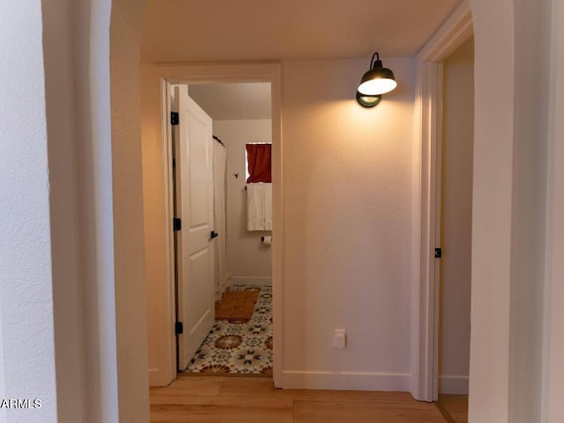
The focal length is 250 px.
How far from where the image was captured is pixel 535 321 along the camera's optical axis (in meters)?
0.50

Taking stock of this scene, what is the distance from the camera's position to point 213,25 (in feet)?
4.38

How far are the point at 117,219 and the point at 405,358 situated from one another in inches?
75.3

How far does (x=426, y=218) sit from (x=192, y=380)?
1.96 metres

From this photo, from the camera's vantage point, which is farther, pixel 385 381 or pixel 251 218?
pixel 251 218

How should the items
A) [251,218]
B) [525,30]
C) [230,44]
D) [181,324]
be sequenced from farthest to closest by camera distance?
[251,218] → [181,324] → [230,44] → [525,30]

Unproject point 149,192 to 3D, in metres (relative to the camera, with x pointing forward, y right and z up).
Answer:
(1.76, -0.91, 0.13)

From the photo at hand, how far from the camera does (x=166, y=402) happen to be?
1658mm

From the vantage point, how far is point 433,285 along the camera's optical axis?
157 cm

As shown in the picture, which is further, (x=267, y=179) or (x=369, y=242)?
(x=267, y=179)

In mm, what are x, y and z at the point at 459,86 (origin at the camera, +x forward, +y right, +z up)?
(1605, 1135, 797)

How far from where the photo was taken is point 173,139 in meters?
1.86

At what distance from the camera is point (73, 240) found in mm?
589

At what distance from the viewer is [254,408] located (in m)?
1.59

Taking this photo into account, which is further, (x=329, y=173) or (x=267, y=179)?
(x=267, y=179)

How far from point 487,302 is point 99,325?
90 cm

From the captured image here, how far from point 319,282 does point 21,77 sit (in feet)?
5.34

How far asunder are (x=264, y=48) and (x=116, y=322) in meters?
1.60

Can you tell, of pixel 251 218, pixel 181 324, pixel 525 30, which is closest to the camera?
pixel 525 30

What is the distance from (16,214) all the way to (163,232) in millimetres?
1262

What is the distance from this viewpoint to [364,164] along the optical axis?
1.69m

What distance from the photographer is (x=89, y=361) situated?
0.61m

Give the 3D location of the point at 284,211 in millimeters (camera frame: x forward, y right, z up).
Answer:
(1732, 19, 4)
